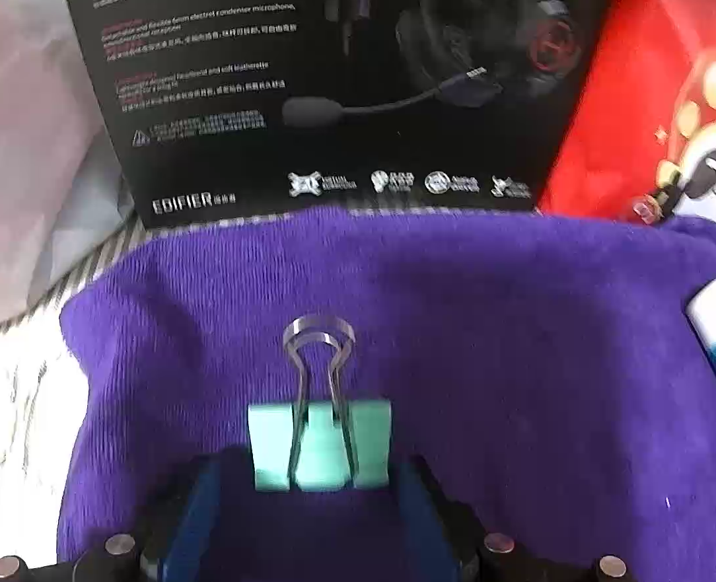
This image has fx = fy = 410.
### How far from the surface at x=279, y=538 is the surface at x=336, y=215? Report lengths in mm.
Approximately 108 mm.

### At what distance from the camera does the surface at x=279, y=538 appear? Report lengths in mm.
Approximately 103 mm.

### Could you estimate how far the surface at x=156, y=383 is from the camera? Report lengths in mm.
Approximately 106 mm.

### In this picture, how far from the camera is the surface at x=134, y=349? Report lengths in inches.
Approximately 4.1 in.

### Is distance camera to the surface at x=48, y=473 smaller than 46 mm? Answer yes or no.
No.

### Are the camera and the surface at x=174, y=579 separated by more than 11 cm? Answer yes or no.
No.

